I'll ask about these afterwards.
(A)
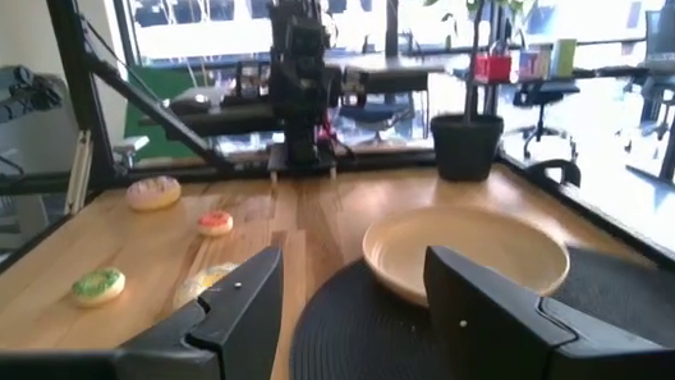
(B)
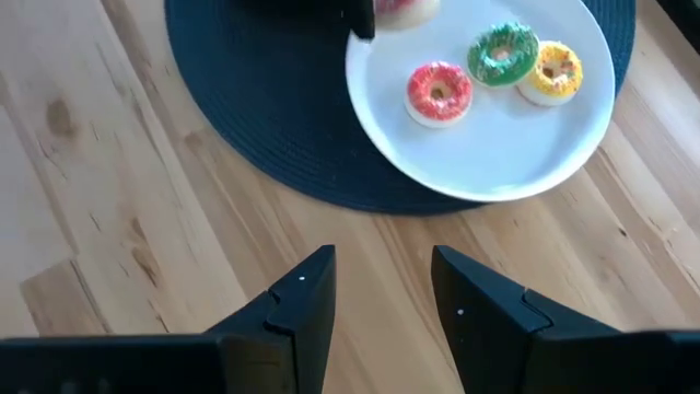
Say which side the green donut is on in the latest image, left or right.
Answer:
Right
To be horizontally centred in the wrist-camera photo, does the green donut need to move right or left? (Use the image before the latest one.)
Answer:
Right
